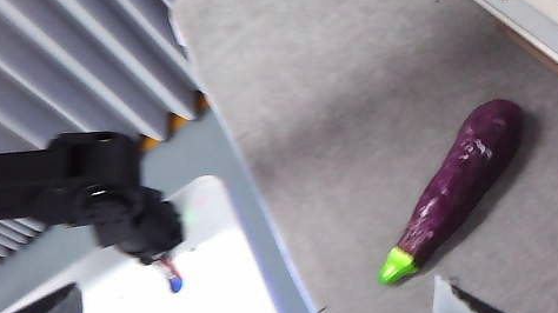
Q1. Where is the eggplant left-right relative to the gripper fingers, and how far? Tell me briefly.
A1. Something like 0.145 m to the right.

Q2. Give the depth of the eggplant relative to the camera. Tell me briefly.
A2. Roughly 0.396 m from the viewpoint.

